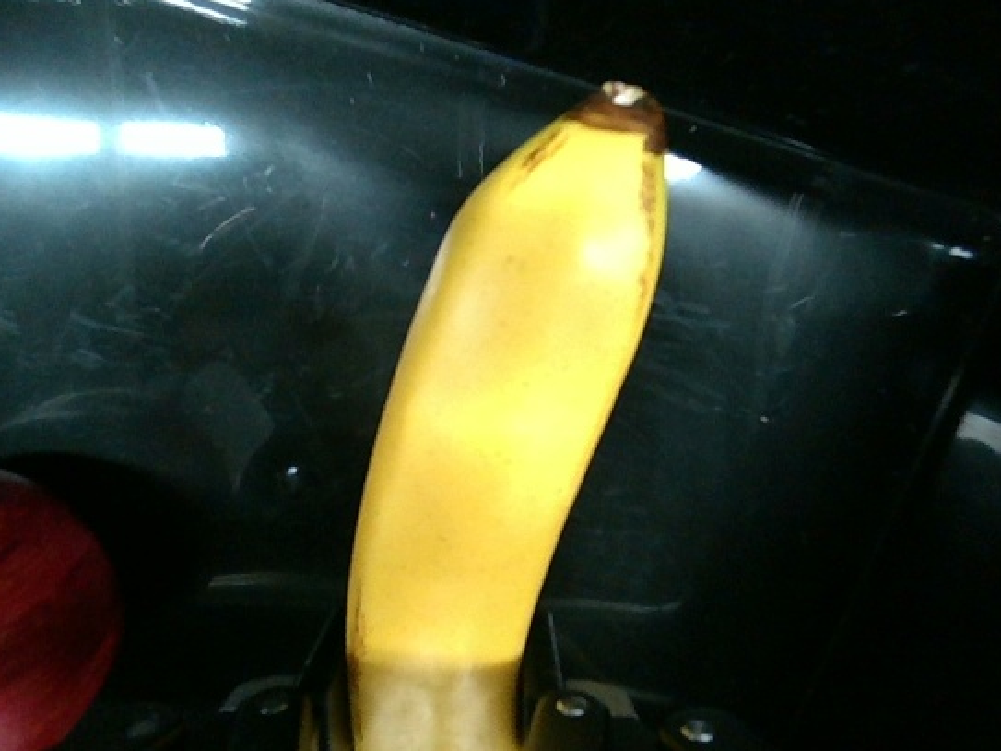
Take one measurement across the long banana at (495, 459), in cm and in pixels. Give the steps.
Real span ≈ 3.5 cm
Endpoints: (378, 426), (580, 483)
Span in pixels = √((580 − 378)² + (483 − 426)²) = 210 px
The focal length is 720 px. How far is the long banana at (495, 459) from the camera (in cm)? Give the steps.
Depth = focal length × real span ÷ span in pixels = 720 × 3.5 ÷ 210 = 12.0 cm
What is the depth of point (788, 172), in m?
0.160
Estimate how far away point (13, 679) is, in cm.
12.8
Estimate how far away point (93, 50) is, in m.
0.153
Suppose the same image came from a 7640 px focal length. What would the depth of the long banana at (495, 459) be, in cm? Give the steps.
Depth = focal length × real span ÷ span in pixels = 7640 × 3.5 ÷ 210 = 127.3 cm
